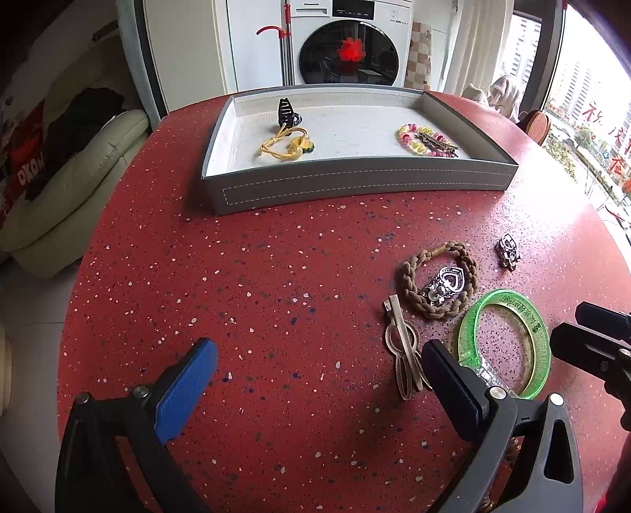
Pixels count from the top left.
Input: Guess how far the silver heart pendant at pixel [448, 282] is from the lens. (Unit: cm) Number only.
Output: 13
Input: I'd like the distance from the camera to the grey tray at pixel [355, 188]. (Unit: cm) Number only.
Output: 17
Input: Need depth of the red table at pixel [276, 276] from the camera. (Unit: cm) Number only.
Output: 14
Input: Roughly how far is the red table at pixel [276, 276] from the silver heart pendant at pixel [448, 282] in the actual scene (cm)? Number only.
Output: 11
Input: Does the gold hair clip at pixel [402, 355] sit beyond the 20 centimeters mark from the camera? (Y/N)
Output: N
